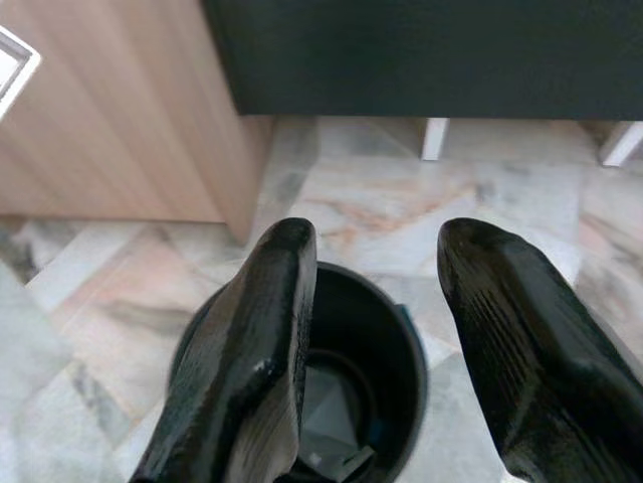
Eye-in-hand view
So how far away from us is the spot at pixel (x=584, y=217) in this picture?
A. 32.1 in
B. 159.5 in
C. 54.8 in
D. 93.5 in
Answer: A
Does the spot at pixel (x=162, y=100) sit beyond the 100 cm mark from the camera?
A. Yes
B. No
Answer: B
